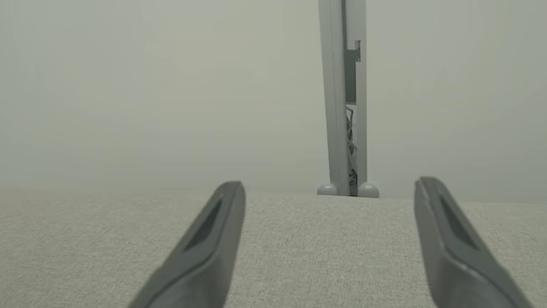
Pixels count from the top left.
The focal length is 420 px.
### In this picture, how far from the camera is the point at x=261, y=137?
75.5 cm

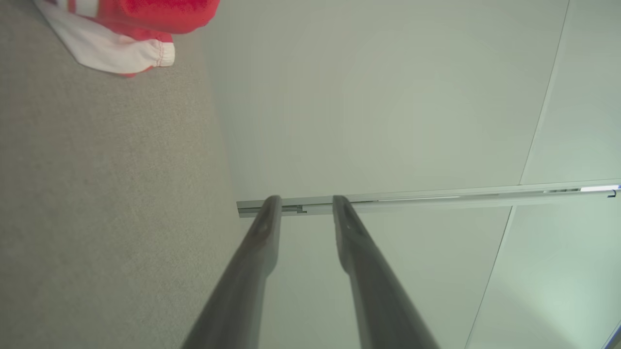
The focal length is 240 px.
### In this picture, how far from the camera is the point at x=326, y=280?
90.9 cm

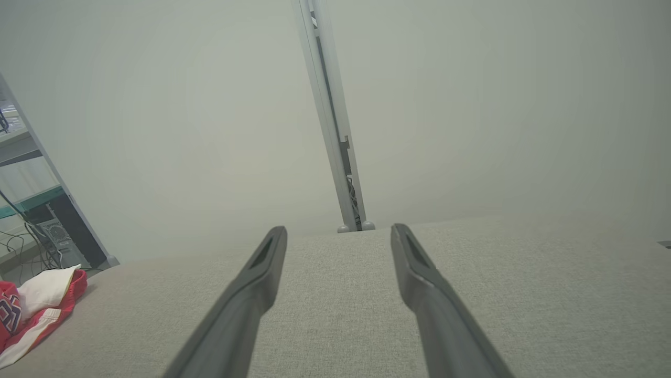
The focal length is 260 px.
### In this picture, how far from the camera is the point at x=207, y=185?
76.0 cm

